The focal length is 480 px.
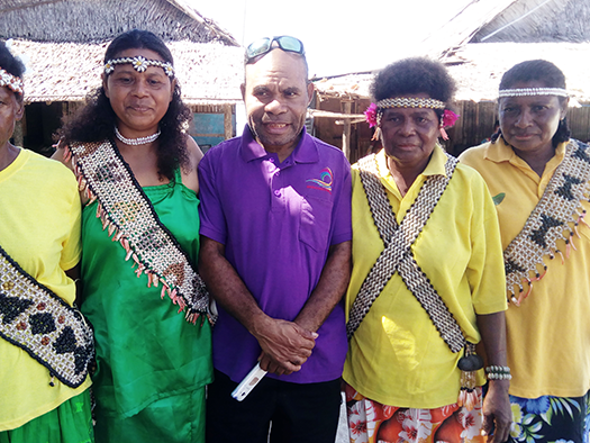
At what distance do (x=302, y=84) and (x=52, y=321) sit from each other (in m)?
1.43

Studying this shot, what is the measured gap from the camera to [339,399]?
2.21 m

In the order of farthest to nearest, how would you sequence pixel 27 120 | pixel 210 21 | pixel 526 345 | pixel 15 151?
1. pixel 27 120
2. pixel 210 21
3. pixel 526 345
4. pixel 15 151

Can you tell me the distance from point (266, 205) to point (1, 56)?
46.5 inches

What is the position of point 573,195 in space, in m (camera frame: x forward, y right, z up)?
(2.22, 1.25, 0.12)

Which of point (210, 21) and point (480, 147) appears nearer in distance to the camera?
point (480, 147)

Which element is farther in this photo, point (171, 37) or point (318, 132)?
point (318, 132)

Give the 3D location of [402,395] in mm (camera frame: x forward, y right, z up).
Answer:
(2060, 455, -736)

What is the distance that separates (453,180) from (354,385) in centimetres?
101

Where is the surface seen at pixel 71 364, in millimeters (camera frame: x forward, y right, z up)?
(1858, -885, -567)

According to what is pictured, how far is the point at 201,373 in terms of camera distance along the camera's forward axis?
212cm

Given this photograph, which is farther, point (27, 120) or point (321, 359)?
point (27, 120)

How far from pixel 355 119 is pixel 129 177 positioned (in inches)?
330

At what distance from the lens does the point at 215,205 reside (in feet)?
7.01

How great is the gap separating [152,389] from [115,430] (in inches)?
9.5

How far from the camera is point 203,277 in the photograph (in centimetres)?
211

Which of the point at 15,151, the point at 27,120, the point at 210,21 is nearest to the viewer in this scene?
the point at 15,151

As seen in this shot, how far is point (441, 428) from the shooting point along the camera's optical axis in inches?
83.9

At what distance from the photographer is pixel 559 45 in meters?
11.0

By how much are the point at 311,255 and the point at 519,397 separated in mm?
1167

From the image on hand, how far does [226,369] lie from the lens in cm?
211

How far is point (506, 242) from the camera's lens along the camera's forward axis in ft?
7.30

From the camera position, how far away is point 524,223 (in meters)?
2.22
